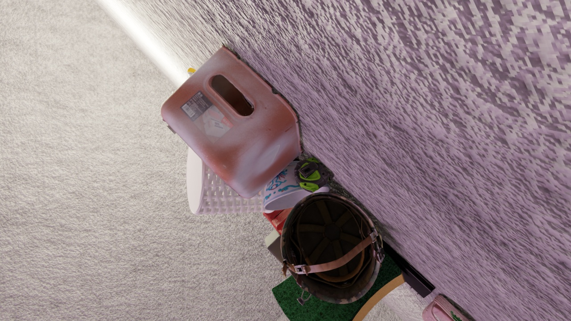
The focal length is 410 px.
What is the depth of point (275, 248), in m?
1.07
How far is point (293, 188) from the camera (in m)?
0.83
